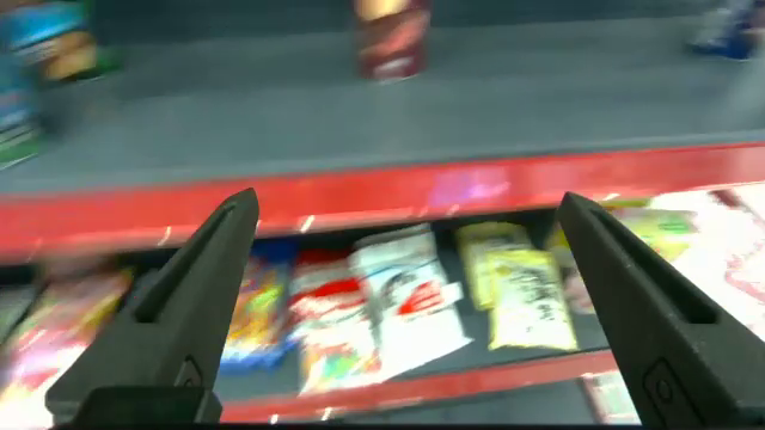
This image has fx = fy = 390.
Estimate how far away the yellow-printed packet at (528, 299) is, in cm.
70.1
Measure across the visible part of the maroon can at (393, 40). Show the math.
Actual span ≈ 6.6 cm
Edge pixels: (360, 40), (423, 40)
Span in the image = 423 - 360 = 63 px
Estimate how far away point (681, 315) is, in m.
0.084
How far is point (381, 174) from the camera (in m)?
0.303
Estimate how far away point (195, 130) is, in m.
0.344
